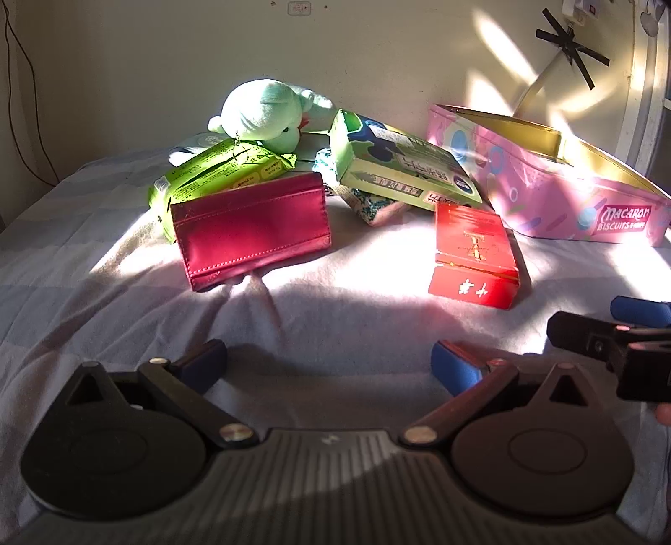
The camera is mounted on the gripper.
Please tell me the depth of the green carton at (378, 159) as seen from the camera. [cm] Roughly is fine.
approx. 21 centimetres

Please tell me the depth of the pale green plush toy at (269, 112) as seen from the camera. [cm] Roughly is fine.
approx. 22 centimetres

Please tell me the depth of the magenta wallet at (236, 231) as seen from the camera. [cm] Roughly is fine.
approx. 18 centimetres

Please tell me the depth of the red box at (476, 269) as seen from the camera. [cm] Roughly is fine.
approx. 17 centimetres

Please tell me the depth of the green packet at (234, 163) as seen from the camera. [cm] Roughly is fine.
approx. 25 centimetres

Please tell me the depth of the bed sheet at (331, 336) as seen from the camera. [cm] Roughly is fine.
approx. 16 centimetres

